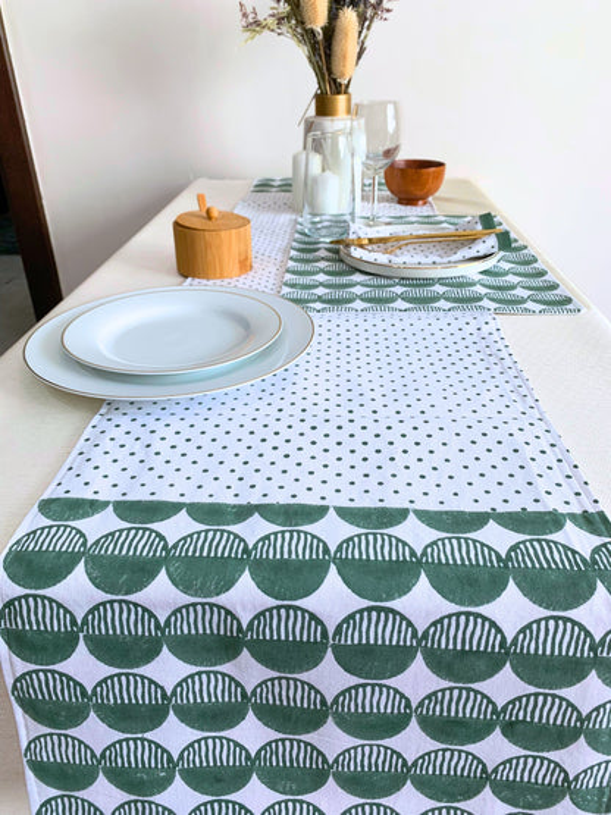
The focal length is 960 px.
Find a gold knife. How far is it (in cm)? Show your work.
Position in the image: (419, 237)
Opposite edges: (332, 243), (503, 231)
Size in pixels = √((503 − 332)² + (243 − 231)²) = 171 px
True size ≈ 21.2 cm
Distance from the camera = focal length × true size / size in pixels = 960 × 21.2 / 171 = 119.0 cm
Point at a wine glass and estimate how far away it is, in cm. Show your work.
Position in the image: (379, 141)
Opposite edges: (375, 225), (381, 102)
Size in pixels = √((381 − 375)² + (225 − 102)²) = 123 px
True size ≈ 17.2 cm
Distance from the camera = focal length × true size / size in pixels = 960 × 17.2 / 123 = 134.2 cm
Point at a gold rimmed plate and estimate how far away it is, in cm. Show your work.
Position in the image: (165, 386)
Opposite edges: (30, 369), (309, 345)
Size in pixels = √((309 − 30)² + (369 − 345)²) = 280 px
True size ≈ 25.9 cm
Distance from the camera = focal length × true size / size in pixels = 960 × 25.9 / 280 = 88.8 cm
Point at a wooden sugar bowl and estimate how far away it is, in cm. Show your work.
Position in the image: (212, 243)
Opposite edges: (174, 225), (251, 262)
Size in pixels = √((251 − 174)² + (262 − 225)²) = 85 px
True size ≈ 10.1 cm
Distance from the camera = focal length × true size / size in pixels = 960 × 10.1 / 85 = 114.1 cm
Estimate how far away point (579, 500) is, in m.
0.759
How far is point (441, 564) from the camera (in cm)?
71.9
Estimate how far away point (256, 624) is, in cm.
71.7
